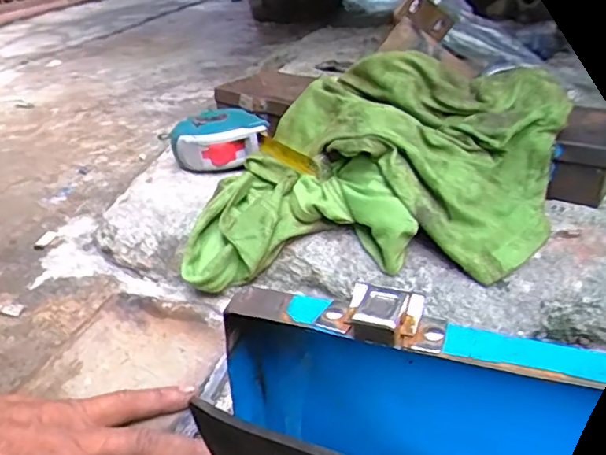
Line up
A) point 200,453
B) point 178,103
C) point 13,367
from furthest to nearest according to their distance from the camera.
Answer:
point 178,103 > point 13,367 > point 200,453

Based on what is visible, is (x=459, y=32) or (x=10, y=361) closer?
(x=10, y=361)

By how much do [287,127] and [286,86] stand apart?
13.5cm

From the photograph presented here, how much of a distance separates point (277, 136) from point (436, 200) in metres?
0.180

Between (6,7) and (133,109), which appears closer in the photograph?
(133,109)

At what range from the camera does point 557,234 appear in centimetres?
43.0

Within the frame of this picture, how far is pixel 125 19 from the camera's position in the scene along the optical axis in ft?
5.694

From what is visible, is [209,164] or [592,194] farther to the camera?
[209,164]

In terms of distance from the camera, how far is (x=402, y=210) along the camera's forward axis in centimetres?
40.5

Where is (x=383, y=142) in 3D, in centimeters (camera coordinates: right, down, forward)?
(6.0, -6.3, 42.4)

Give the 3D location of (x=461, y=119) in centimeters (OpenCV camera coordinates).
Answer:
(13.5, -9.2, 48.3)

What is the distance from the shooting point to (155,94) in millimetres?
985

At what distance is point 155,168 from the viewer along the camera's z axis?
0.591 meters

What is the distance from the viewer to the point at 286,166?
1.658 feet

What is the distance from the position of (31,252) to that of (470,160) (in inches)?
16.05

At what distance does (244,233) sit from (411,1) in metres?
0.391

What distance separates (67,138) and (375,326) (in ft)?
2.579

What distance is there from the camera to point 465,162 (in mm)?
460

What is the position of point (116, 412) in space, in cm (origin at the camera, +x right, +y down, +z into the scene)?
(-10.7, 10.6, 32.6)

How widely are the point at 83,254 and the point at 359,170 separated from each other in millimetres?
270

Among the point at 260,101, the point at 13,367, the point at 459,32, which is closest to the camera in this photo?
the point at 13,367

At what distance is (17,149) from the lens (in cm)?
80.7

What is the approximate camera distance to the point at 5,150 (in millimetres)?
802
